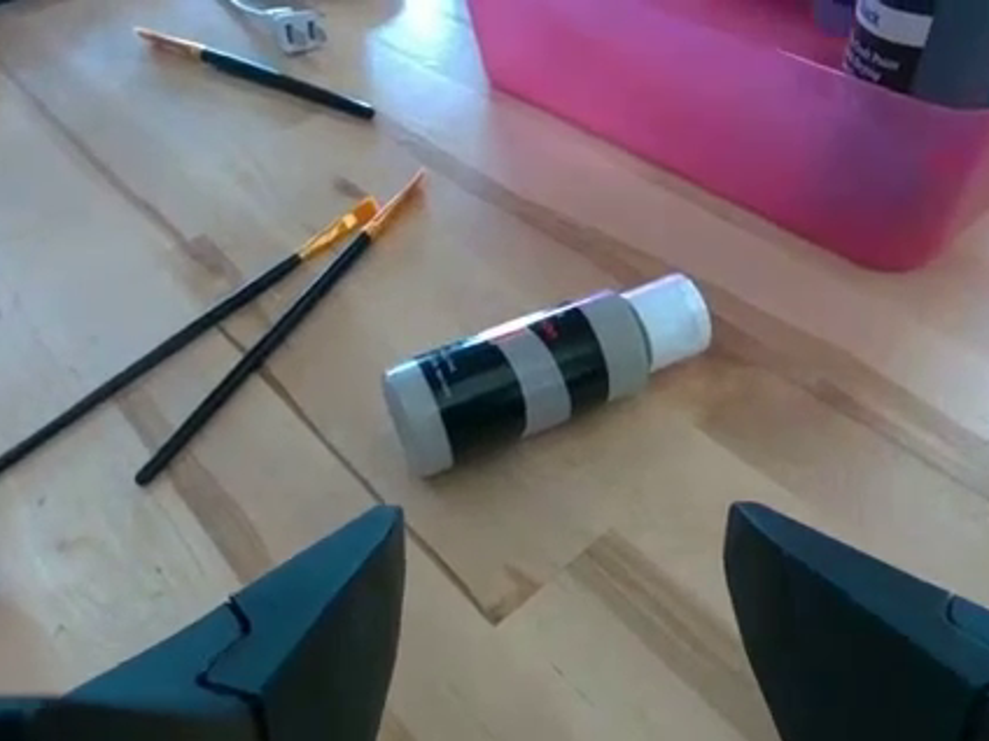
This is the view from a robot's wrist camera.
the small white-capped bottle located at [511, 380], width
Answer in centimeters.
Approximately 3.3 centimeters.
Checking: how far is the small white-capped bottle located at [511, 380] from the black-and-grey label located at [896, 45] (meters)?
Approximately 0.164 meters.
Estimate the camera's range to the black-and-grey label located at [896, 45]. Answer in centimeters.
Approximately 23.8 centimeters.
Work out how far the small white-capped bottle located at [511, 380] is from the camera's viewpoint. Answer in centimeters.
Approximately 21.7 centimeters.
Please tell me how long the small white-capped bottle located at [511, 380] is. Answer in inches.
Approximately 4.0 inches.
